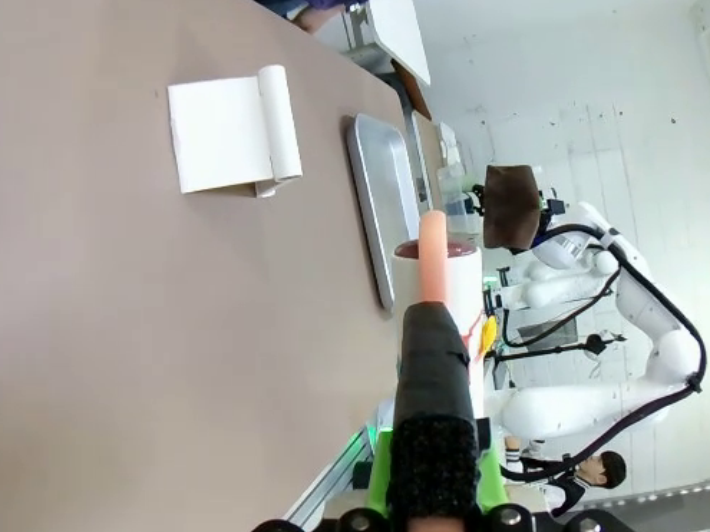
Depth comparison of the spot at pixel 224,101 and the spot at pixel 128,261: the farther is the spot at pixel 224,101.
Depth comparison of the spot at pixel 132,157 and the spot at pixel 280,410: the farther is the spot at pixel 280,410.
Depth comparison of the spot at pixel 162,491 and the spot at pixel 167,181: the farther is the spot at pixel 167,181.
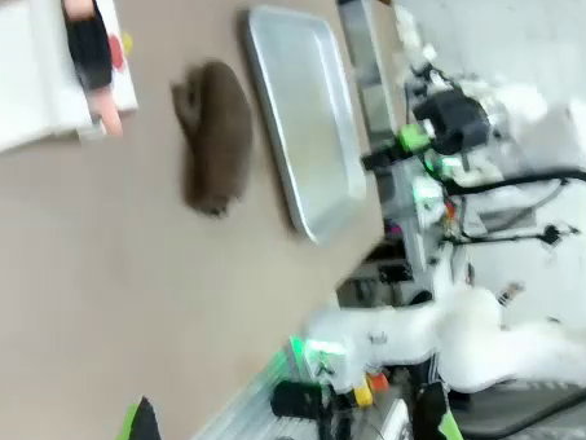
Depth comparison of the spot at pixel 198,372 and the spot at pixel 577,291: the farther is the spot at pixel 577,291.
Depth comparison of the spot at pixel 250,65 and the spot at pixel 454,300: the farther is the spot at pixel 454,300.
Depth comparison of the spot at pixel 16,251 and the spot at pixel 331,409: the farther is the spot at pixel 331,409.
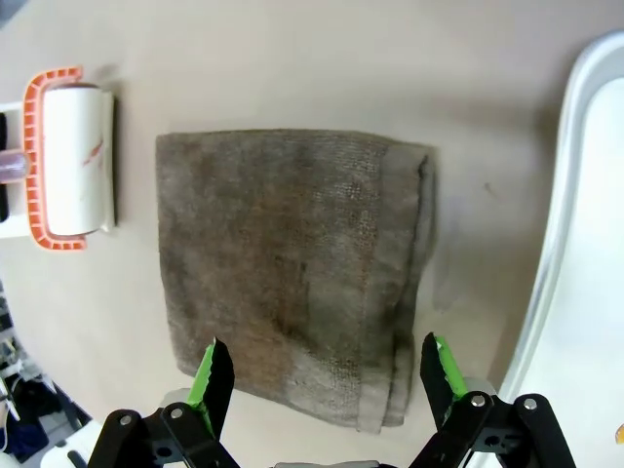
Depth comparison of the spot at pixel 99,114 and the spot at pixel 96,278: the farther is the spot at pixel 96,278.
Depth comparison of the spot at pixel 503,115 and the spot at pixel 153,269: the farther is the spot at pixel 153,269.
Depth comparison of the spot at pixel 317,217 and the spot at pixel 219,200: the farther is the spot at pixel 219,200.
